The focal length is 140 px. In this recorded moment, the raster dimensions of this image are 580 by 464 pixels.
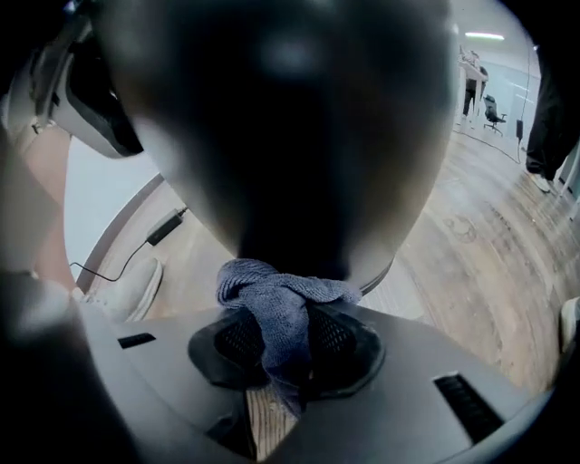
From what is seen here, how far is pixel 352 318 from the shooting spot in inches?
2.45

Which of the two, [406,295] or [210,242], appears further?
[210,242]

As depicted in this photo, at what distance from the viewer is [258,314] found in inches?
2.77

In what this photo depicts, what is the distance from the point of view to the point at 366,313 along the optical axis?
6.4cm

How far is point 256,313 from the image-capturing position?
0.232ft

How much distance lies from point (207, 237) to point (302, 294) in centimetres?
24.3

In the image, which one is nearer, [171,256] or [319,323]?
[319,323]

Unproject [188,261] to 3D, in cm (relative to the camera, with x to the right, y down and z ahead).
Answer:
(-18.9, 6.0, 22.3)

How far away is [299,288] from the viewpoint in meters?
0.078

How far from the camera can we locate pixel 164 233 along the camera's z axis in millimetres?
301

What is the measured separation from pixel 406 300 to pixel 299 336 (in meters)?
0.121

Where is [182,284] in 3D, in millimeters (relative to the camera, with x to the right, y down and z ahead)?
(-178, 92, 190)

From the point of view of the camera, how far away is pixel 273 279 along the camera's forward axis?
0.076 metres

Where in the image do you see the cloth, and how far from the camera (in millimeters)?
[281,304], 71 millimeters

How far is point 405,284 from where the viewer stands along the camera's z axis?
0.119 m

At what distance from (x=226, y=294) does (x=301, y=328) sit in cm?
5.3

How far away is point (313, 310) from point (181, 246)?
30.7cm

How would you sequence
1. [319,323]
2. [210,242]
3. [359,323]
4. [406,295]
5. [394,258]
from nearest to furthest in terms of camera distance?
[359,323], [319,323], [406,295], [394,258], [210,242]
